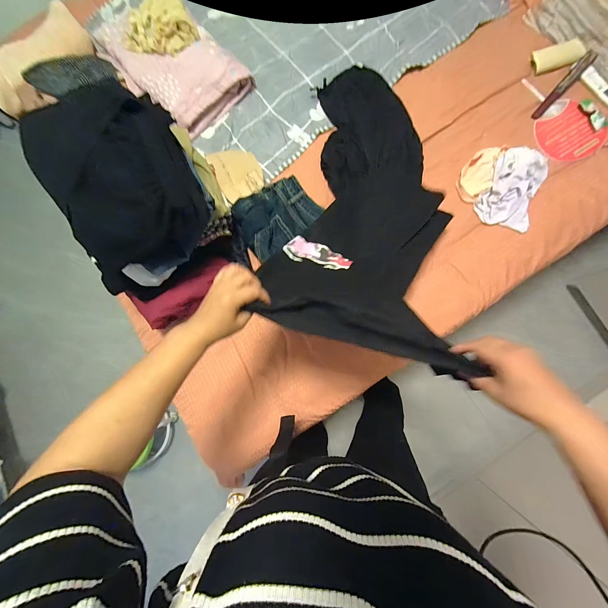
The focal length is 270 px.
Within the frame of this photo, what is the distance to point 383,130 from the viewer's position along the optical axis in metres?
0.872

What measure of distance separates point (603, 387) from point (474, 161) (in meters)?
1.194

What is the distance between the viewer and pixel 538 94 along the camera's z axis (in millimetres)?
891

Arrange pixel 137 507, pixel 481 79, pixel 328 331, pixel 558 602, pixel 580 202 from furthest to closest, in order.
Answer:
pixel 137 507 > pixel 481 79 > pixel 580 202 > pixel 558 602 > pixel 328 331

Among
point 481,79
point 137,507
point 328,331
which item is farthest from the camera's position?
point 137,507

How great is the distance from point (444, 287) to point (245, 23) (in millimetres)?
1261

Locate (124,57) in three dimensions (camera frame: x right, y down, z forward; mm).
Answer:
(-565, -779, 840)

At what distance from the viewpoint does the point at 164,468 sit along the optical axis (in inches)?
49.57

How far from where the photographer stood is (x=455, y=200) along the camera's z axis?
0.815 metres

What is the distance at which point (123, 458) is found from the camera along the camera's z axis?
293mm

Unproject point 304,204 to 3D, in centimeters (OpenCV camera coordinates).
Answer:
(0.3, -29.1, 78.1)

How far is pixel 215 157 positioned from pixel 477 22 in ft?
3.438

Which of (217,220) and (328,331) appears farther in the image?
(217,220)

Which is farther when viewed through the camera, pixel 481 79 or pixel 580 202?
pixel 481 79

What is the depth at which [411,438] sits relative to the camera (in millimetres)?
1342

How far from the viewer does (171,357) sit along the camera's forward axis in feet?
1.134

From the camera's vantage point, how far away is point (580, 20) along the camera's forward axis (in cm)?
89.8

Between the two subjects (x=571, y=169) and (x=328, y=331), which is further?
(x=571, y=169)

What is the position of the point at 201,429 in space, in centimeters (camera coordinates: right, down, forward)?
(-28.1, 34.5, 73.1)

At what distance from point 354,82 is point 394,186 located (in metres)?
0.422

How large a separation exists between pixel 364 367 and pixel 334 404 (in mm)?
131

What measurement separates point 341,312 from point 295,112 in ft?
2.671

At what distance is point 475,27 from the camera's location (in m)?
0.936
